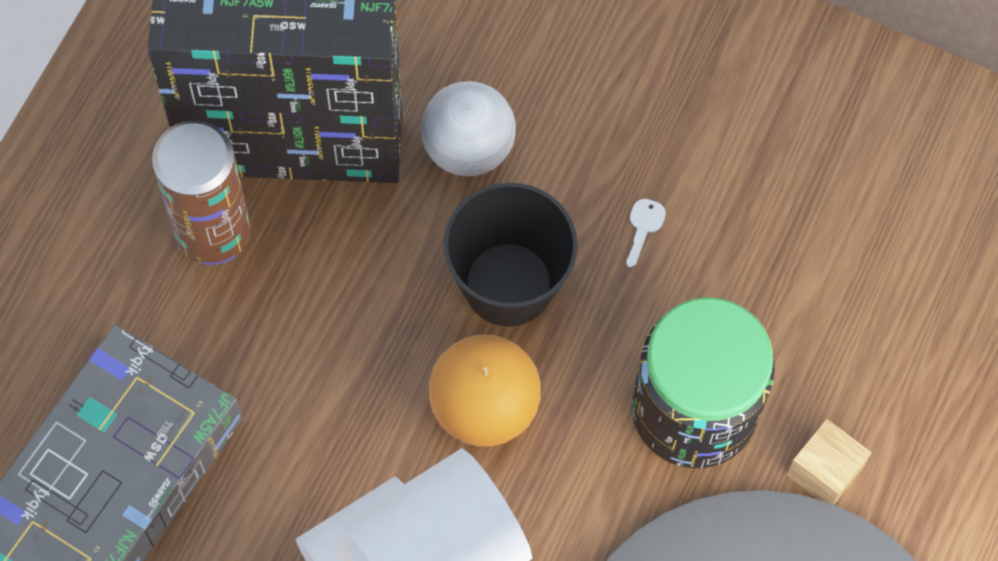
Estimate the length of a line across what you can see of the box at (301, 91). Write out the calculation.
True size ≈ 15.8 cm
Endpoints: (159, 91), (400, 91)
Apparent size = 400 - 159 = 241 px
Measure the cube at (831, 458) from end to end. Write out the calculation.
True size ≈ 4.8 cm
Endpoints: (807, 491), (849, 436)
Apparent size = √((849 - 807)² + (491 - 436)²) = 69 px
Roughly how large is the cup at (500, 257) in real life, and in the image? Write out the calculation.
True size ≈ 9.3 cm
Endpoints: (468, 303), (547, 193)
Apparent size = √((547 - 468)² + (303 - 193)²) = 135 px
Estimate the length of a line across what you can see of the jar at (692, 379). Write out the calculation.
True size ≈ 8.5 cm
Endpoints: (639, 362), (764, 403)
Apparent size = √((764 - 639)² + (403 - 362)²) = 132 px
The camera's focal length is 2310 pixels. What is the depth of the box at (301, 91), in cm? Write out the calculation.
Depth = focal length × true size / apparent size = 2310 × 15.8 / 241 = 151.4 cm
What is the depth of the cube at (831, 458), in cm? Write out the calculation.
Depth = focal length × true size / apparent size = 2310 × 4.8 / 69 = 160.7 cm
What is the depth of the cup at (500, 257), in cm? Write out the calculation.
Depth = focal length × true size / apparent size = 2310 × 9.3 / 135 = 159.1 cm
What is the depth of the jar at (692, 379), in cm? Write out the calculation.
Depth = focal length × true size / apparent size = 2310 × 8.5 / 132 = 148.8 cm
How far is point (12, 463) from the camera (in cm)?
151.9
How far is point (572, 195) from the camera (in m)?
1.64
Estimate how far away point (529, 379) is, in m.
1.53
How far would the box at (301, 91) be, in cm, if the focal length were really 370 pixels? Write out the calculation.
Depth = focal length × true size / apparent size = 370 × 15.8 / 241 = 24.3 cm
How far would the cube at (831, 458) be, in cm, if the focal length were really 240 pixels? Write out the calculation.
Depth = focal length × true size / apparent size = 240 × 4.8 / 69 = 16.7 cm
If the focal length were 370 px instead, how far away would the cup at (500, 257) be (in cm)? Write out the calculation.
Depth = focal length × true size / apparent size = 370 × 9.3 / 135 = 25.5 cm
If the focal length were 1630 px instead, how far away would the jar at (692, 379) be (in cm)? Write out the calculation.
Depth = focal length × true size / apparent size = 1630 × 8.5 / 132 = 105.0 cm
